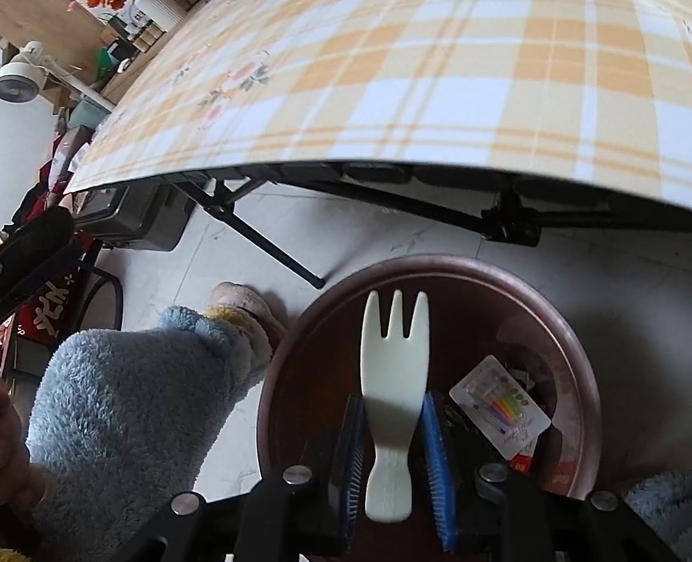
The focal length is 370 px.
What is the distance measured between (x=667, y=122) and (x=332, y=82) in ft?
0.437

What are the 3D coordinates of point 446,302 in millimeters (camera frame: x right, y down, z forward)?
(87, 18, 312)

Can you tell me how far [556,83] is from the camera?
3.62 inches

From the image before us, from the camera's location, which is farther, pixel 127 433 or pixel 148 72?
pixel 148 72

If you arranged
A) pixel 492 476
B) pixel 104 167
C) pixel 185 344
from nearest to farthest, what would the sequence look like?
pixel 492 476
pixel 104 167
pixel 185 344

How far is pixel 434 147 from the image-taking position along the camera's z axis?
0.105 metres

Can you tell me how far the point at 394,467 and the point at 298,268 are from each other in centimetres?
58.3

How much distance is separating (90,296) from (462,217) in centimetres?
169.3

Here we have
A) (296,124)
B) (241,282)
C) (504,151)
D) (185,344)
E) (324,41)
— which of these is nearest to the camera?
(504,151)

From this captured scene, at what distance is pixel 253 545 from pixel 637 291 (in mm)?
608

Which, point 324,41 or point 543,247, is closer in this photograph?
point 324,41

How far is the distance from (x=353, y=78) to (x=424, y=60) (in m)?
0.032

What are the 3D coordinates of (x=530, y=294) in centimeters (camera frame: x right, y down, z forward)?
(12.2, 0.7, 22.2)

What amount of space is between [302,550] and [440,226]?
65.1cm

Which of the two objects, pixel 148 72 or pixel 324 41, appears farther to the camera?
pixel 148 72

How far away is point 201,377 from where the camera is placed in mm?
419

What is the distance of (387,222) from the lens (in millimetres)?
731

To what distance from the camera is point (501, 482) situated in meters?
0.066

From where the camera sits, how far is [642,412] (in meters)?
0.371

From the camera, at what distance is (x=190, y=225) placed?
1.120 m

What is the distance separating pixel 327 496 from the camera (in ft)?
0.238

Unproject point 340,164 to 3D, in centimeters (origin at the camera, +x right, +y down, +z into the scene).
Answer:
(-0.3, -4.1, 12.6)

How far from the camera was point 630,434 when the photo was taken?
14.53 inches
